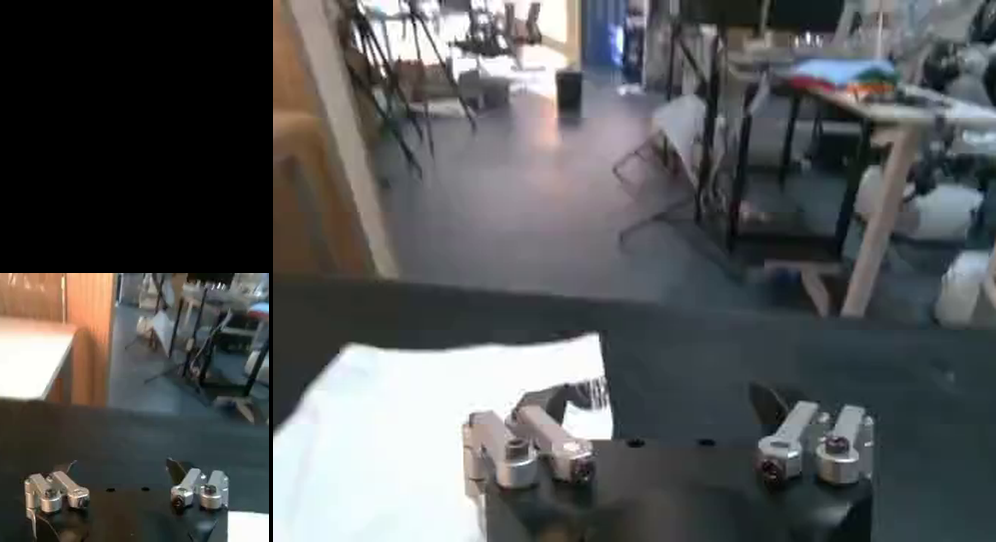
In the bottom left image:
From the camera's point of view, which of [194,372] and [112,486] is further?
[194,372]

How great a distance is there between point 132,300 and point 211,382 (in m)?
4.114

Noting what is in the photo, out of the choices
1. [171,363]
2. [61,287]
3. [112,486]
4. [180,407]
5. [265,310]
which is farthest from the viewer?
[171,363]

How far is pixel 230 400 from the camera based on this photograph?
230.0 cm

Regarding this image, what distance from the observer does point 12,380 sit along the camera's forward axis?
488mm

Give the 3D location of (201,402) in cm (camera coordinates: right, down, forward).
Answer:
(59.9, -4.3, 222.7)

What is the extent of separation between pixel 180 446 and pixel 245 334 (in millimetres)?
3823

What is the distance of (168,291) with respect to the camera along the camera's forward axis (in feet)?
11.516

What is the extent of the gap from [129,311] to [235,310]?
12.522ft

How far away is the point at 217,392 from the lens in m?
2.404

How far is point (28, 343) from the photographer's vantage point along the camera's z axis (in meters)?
0.687

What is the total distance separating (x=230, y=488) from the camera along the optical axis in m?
0.335

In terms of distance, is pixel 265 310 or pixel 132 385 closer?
pixel 265 310

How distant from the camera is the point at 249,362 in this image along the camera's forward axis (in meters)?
2.902

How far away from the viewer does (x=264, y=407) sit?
7.520 ft

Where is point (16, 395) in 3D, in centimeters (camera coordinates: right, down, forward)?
(-22.7, -2.3, 44.4)

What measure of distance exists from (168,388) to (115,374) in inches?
22.81

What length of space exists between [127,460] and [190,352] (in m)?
2.026

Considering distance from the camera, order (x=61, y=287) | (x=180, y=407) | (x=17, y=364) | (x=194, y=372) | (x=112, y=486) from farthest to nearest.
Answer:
(x=194, y=372) > (x=180, y=407) > (x=61, y=287) > (x=17, y=364) > (x=112, y=486)

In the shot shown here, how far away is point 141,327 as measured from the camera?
3.693 meters

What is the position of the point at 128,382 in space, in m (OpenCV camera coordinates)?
(-0.067, -0.244, 2.416)

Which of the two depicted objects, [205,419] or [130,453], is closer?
[130,453]

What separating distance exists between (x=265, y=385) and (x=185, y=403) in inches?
44.82
